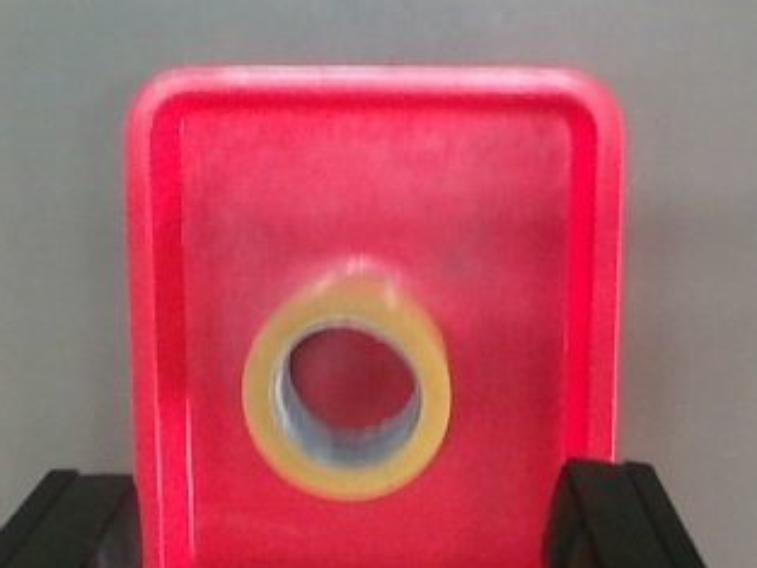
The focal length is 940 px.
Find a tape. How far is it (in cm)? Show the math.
Position in the image: (332, 462)
Opposite edges: (347, 274), (347, 499)
Span in the image = 499 - 274 = 225 px
True span: about 12.0 cm
Distance = focal length * true span / span in the image = 940 * 12.0 / 225 = 50.1 cm
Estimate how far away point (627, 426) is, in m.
0.542
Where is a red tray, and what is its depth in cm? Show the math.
Position in the image: (455, 192)
Opposite edges: (134, 362), (613, 362)
Span in the image = 613 - 134 = 479 px
True span: about 26.3 cm
Distance = focal length * true span / span in the image = 940 * 26.3 / 479 = 51.6 cm
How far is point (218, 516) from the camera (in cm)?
55.2
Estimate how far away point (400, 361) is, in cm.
54.0
